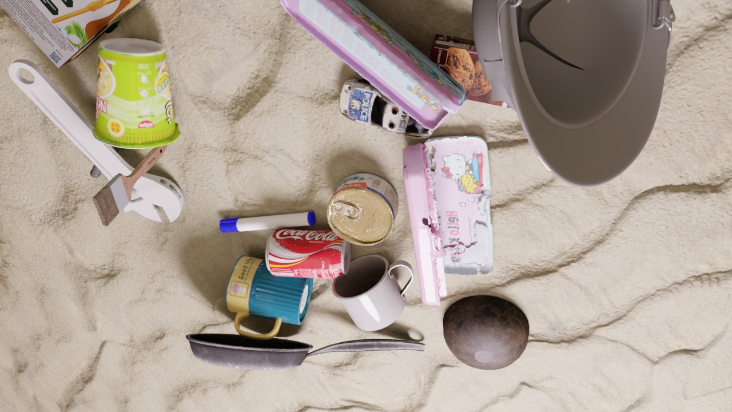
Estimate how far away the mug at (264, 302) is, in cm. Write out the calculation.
Opposite edges: (226, 287), (305, 315)
Physical size ≈ 12.0 cm
Apparent size = √((305 − 226)² + (315 − 287)²) = 84 px
Focal length ≈ 520 px
Distance = focal length × physical size / apparent size = 520 × 12.0 / 84 = 74.3 cm
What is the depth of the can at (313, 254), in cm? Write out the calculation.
Opposite edges: (265, 251), (350, 256)
Physical size ≈ 11.4 cm
Apparent size = √((350 − 265)² + (256 − 251)²) = 85 px
Distance = focal length × physical size / apparent size = 520 × 11.4 / 85 = 69.7 cm
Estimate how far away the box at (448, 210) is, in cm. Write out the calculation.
Opposite edges: (421, 143), (438, 305)
Physical size ≈ 19.3 cm
Apparent size = √((438 − 421)² + (305 − 143)²) = 163 px
Distance = focal length × physical size / apparent size = 520 × 19.3 / 163 = 61.6 cm
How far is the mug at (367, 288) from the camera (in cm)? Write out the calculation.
Opposite edges: (332, 285), (410, 285)
Physical size ≈ 10.6 cm
Apparent size = 410 − 332 = 78 px
Distance = focal length × physical size / apparent size = 520 × 10.6 / 78 = 70.7 cm
